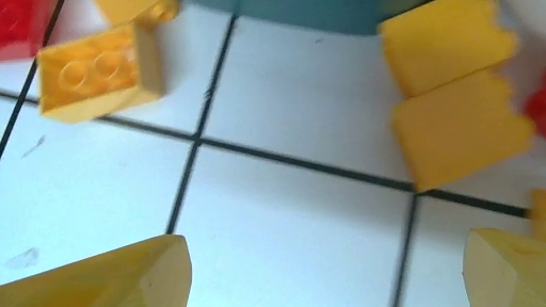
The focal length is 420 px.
Suppose you stand behind the camera facing the same way. Which shoulder, left or right, is the yellow lego at [447, 39] closer to?
A) left
B) right
B
Should someone who says the yellow lego at [447, 39] appears right of the gripper in the wrist camera view be corrected?
A) yes
B) no
B
